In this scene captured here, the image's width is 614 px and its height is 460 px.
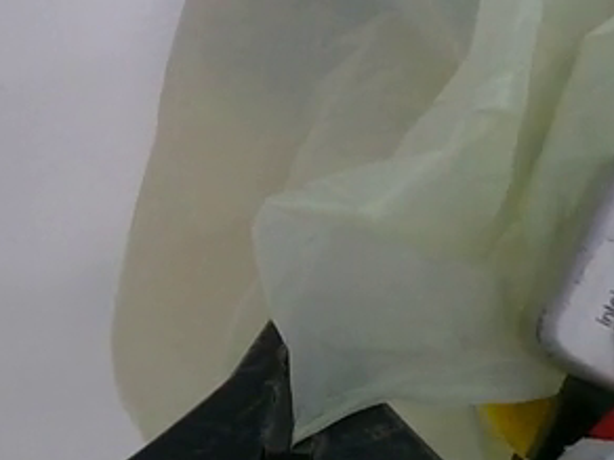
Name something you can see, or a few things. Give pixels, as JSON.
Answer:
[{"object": "plastic bag", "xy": [543, 17]}]

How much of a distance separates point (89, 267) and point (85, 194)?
31 millimetres

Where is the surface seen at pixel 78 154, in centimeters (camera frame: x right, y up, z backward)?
(-9.4, 3.1, -34.5)

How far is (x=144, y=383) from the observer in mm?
347

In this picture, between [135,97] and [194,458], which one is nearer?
[194,458]

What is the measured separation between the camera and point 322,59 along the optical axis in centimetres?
33.2

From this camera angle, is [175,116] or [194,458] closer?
[194,458]

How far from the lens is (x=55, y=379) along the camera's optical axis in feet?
1.161

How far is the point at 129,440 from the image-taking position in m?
0.349

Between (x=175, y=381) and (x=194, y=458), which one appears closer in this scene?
(x=194, y=458)

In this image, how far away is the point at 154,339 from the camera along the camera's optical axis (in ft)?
1.134

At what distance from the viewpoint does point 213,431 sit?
9.3 cm

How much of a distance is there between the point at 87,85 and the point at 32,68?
0.083 ft

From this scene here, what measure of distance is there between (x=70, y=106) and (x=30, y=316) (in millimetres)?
91

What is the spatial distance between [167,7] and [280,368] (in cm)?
25.1

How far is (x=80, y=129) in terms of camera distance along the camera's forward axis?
1.130ft

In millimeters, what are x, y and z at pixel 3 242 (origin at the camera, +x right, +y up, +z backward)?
(-129, -5, -355)

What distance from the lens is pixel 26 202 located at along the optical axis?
1.153 ft
